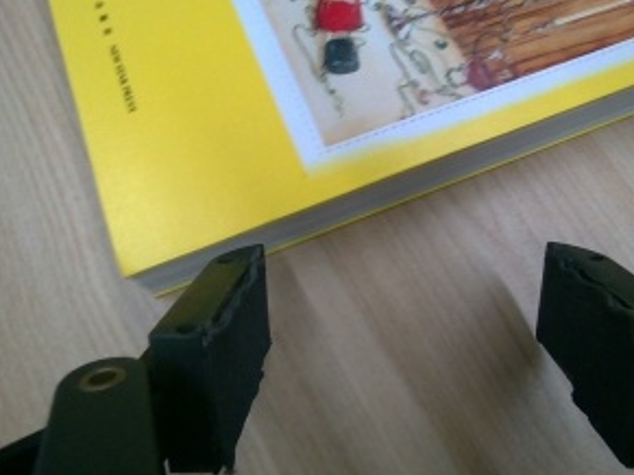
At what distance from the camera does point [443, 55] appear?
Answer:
roughly 10.9 centimeters
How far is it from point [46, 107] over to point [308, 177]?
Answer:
roughly 7.6 centimeters
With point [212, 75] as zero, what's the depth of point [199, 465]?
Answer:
roughly -4.3 centimeters
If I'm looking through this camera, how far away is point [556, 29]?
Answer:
roughly 10.9 centimeters
